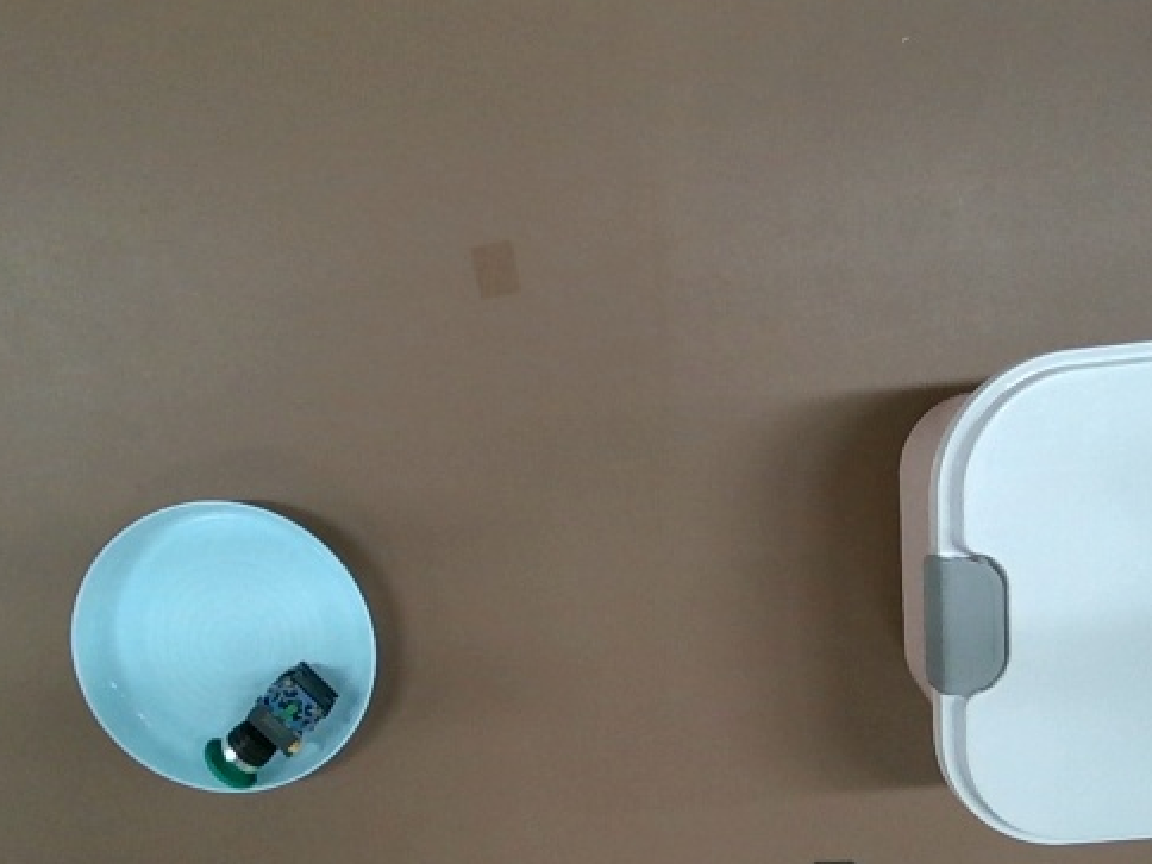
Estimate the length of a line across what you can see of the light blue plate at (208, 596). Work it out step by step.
Actual span ≈ 18.6 cm
Edges: (72, 647), (374, 647)
Span in pixels = 374 − 72 = 302 px
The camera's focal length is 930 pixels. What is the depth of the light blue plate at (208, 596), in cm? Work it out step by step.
Depth = focal length × actual span ÷ span in pixels = 930 × 18.6 ÷ 302 = 57.3 cm
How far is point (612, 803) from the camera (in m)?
0.601
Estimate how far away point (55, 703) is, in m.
0.586
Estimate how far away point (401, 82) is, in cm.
52.3
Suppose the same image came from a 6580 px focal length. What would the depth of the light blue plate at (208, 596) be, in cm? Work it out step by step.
Depth = focal length × actual span ÷ span in pixels = 6580 × 18.6 ÷ 302 = 405.3 cm
